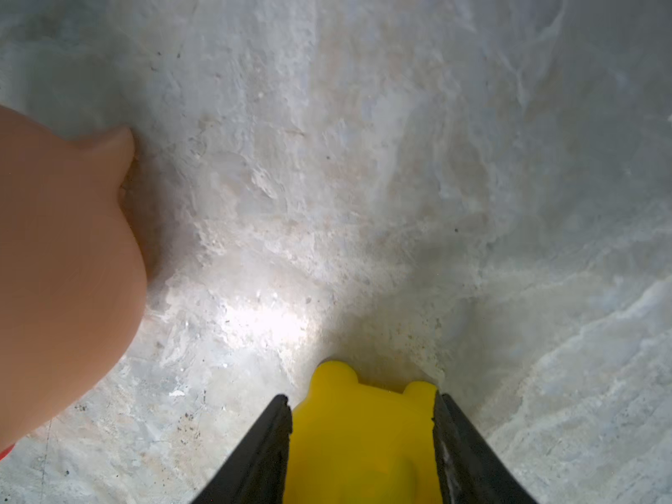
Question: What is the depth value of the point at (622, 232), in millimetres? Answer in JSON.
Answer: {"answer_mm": 104}

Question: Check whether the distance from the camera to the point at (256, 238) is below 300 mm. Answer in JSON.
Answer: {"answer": true}

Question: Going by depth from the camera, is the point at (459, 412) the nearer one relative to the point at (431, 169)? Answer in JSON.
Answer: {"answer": true}

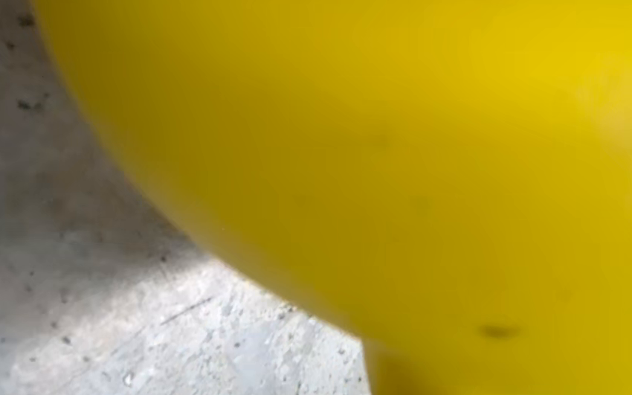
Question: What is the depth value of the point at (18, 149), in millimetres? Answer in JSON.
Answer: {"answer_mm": 110}

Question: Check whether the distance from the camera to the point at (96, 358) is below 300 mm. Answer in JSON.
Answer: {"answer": true}

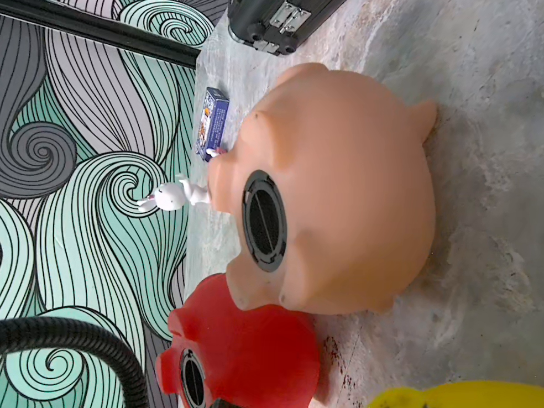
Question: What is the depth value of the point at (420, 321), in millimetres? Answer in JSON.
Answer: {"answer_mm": 195}

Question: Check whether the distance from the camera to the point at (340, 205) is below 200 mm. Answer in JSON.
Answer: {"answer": true}

